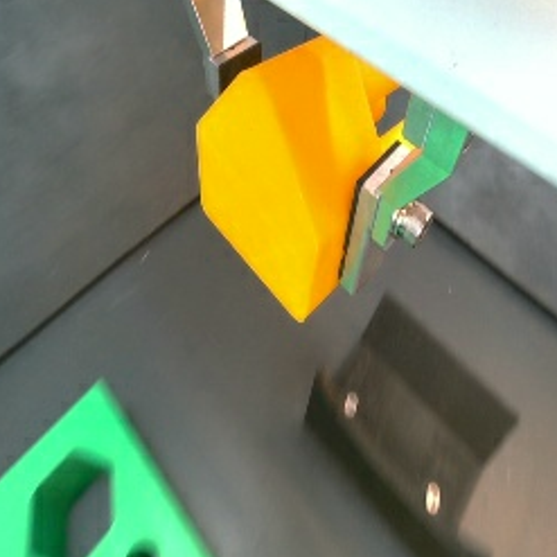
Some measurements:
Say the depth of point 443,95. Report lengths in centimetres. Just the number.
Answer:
6.5
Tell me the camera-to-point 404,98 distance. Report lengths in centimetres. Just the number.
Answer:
39.7
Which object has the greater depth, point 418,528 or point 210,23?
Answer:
point 418,528
